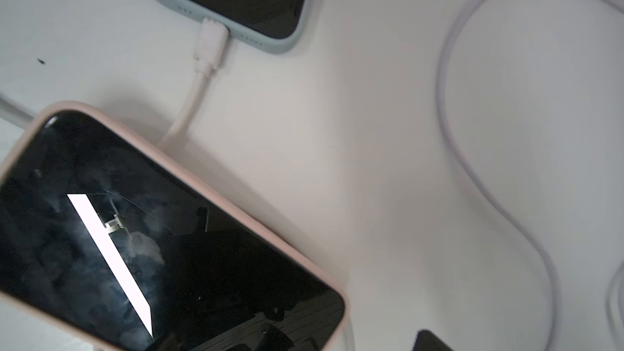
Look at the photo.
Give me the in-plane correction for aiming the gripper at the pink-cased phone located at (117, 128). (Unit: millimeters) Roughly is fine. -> left by 74 and up by 66
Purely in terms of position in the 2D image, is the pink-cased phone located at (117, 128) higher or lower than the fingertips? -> higher
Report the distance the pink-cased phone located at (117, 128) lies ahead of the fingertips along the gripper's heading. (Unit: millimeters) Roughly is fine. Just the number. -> 41
